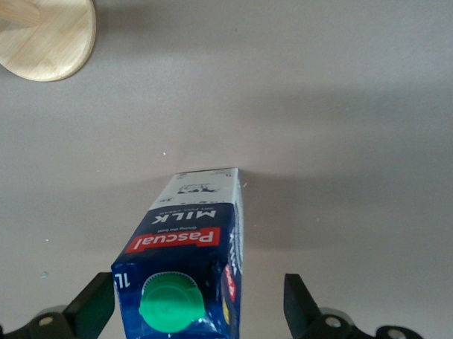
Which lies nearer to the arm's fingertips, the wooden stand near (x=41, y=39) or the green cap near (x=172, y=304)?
the green cap
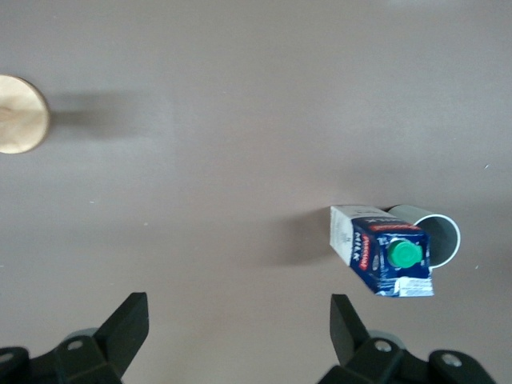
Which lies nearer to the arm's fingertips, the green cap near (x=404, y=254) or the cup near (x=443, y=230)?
the green cap
